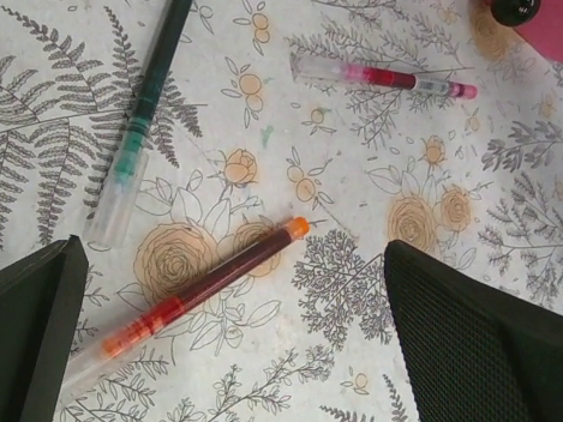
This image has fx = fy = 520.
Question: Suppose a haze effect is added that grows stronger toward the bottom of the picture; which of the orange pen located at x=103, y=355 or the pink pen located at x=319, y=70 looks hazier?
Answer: The orange pen.

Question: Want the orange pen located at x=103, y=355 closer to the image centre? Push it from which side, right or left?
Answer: Left.

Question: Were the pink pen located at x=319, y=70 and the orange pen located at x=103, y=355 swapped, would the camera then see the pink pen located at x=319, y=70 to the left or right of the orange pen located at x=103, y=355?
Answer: Left.

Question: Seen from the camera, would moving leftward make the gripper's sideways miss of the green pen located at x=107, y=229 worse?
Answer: No.

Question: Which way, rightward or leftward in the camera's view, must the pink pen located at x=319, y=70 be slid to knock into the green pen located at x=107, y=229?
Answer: Leftward.

